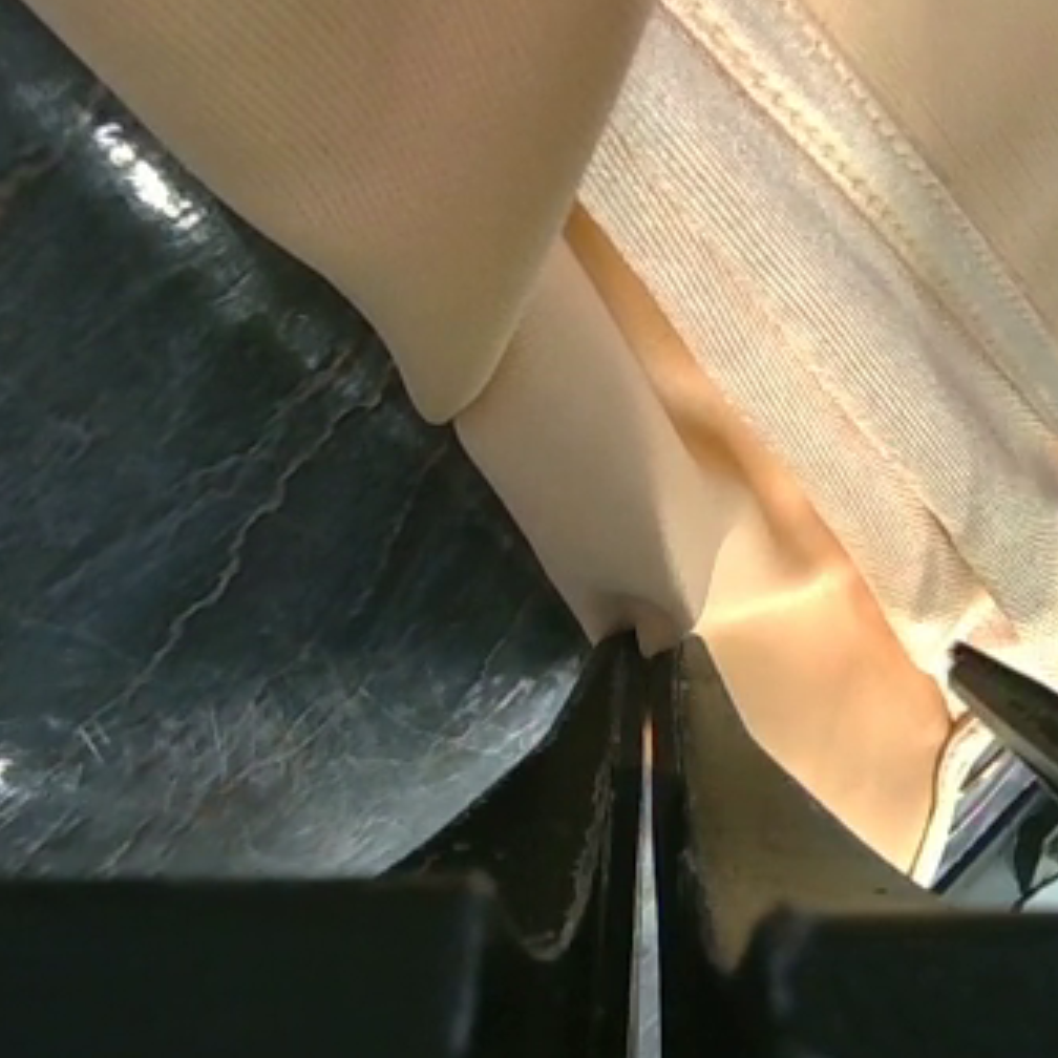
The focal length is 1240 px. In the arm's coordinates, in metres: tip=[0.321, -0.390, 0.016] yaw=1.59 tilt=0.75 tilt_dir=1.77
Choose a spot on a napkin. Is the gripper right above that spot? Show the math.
Napkin: at (961, 121)
Spot straight below the gripper: (613, 626)
Error right in the image ≈ 0.044 m
Error up in the image ≈ 0.054 m
Image right, in the arm's axes = (cos(yaw), sin(yaw)) = (cos(1.59), sin(1.59)) = (-0.019, 1.000)
Image up, in the arm's axes = (-sin(yaw), cos(yaw)) = (-1.000, -0.019)
Move = error right × image right + error up × image up = 0.044 × (-0.019, 1.000) + 0.054 × (-1.000, -0.019) = (-0.055, 0.043) m
Goal = tip + move = (0.321, -0.390) + (-0.055, 0.043) = (0.266, -0.347) m
Length of the move = √((-0.055)² + 0.043²) = 0.070 m
Lined up (within 0.02 m)? 0.070 ≥ 0.02, so no
